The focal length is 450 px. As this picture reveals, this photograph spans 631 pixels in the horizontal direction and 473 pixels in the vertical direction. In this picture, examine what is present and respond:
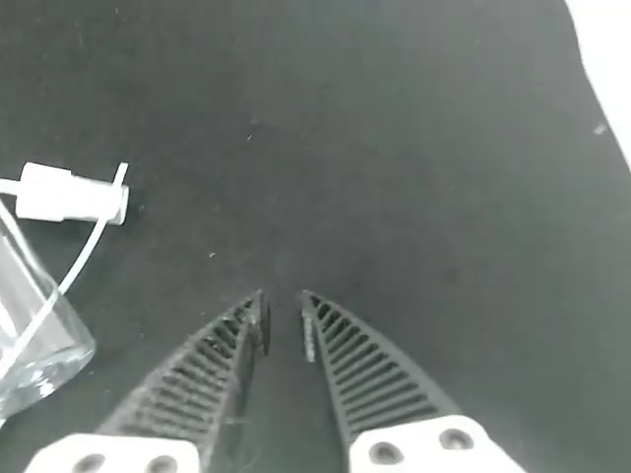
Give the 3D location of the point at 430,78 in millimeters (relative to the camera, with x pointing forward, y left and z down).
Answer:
(347, -93, -119)

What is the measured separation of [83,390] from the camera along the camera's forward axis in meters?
0.184

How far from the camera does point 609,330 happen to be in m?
0.314

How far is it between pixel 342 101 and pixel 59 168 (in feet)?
0.575

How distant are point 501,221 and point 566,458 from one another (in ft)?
0.492

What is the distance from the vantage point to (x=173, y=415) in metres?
0.086

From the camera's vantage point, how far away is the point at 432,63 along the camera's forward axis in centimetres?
35.6

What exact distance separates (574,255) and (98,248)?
1.038ft

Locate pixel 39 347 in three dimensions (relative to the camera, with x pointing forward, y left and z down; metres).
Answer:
(0.177, 0.106, 0.045)

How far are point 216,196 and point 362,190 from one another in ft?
0.301

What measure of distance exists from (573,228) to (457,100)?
131mm

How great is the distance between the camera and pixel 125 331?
0.196 meters

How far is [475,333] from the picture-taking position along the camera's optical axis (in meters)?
0.267

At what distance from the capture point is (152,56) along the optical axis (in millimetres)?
256

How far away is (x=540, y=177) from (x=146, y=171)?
11.46 inches

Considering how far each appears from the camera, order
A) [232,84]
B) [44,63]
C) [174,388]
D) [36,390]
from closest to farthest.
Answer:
[174,388], [36,390], [44,63], [232,84]

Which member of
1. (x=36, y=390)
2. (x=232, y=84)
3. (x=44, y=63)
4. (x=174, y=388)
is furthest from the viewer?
(x=232, y=84)

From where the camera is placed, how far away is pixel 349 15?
340 millimetres

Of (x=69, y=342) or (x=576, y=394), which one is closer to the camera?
(x=69, y=342)

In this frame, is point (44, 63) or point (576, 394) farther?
point (576, 394)

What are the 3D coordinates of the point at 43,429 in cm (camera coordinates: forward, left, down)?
(17.7, 10.5, 7.8)

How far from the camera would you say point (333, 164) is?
0.277 m
